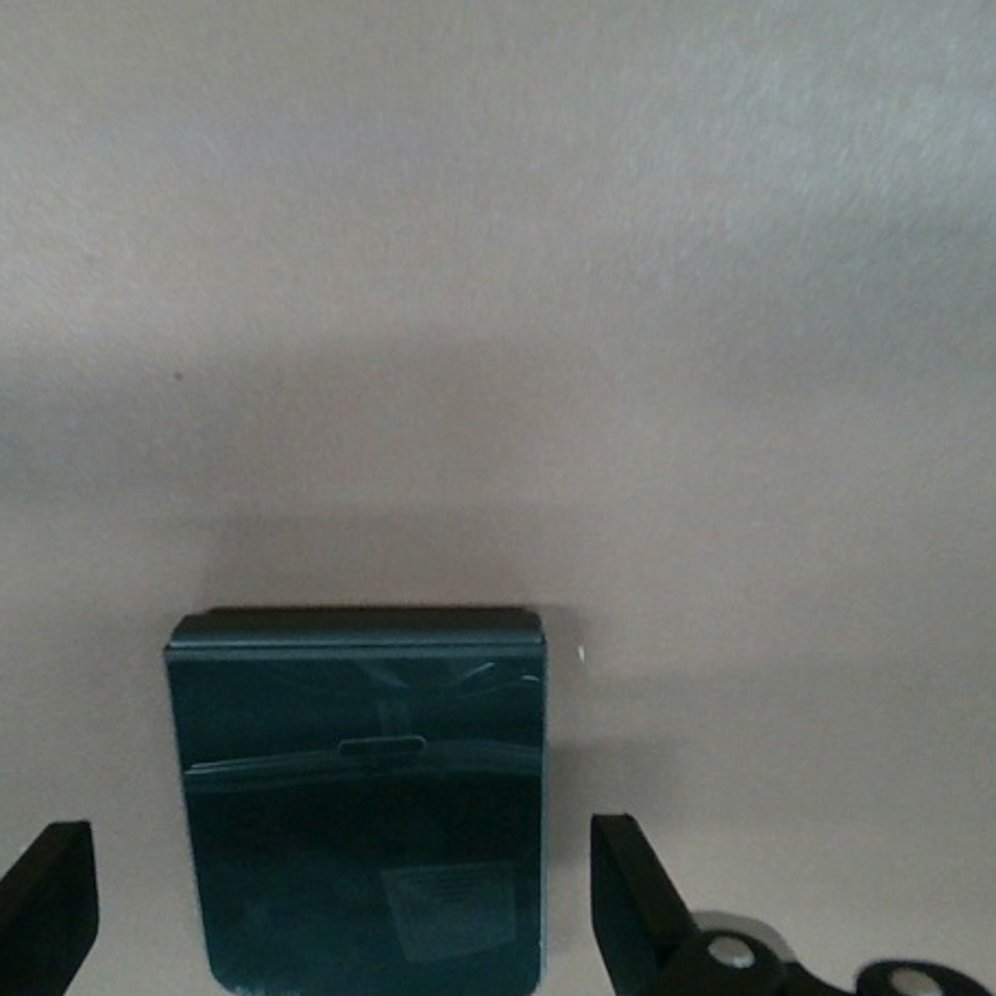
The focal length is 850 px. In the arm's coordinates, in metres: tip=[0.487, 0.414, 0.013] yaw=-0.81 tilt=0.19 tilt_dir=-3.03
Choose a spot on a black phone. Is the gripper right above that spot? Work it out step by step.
Black phone: pixel (354, 807)
Spot straight below the gripper: (344, 833)
Offset right in the image ≈ 0.001 m
Offset up in the image ≈ 0.007 m
Image right, in the arm's axes = (cos(yaw), sin(yaw)) = (cos(-0.81), sin(-0.81)) = (0.689, -0.724)
Image up, in the arm's axes = (-sin(yaw), cos(yaw)) = (0.724, 0.689)
Move = offset right × image right + offset up × image up = 0.001 × (0.689, -0.724) + 0.007 × (0.724, 0.689) = (0.006, 0.004) m
New position = tip + move = (0.487, 0.414) + (0.006, 0.004) = (0.493, 0.418) m
Length of the move = √(0.006² + 0.004²) = 0.007 m
Lined up (within 0.02 m)? 0.007 < 0.02, so yes
